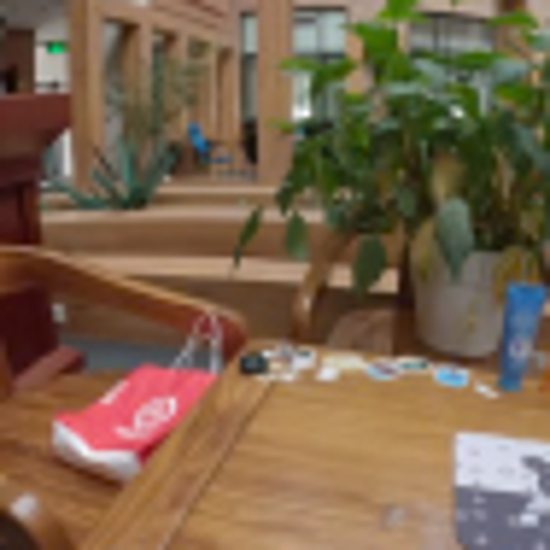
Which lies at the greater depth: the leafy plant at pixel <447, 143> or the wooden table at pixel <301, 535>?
leafy plant
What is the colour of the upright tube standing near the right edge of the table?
Blue
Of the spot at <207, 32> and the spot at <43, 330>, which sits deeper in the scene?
spot at <207, 32>
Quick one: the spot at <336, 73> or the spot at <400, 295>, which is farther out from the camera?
spot at <400, 295>
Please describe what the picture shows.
The picture shows a wooden table bearing a row of small flat items, an upright tube and a black-and-white patterned item, with a red and white bag on a wooden chair beside it, a potted leafy plant behind it, and a spacious interior with broad steps and further greenery in the background.
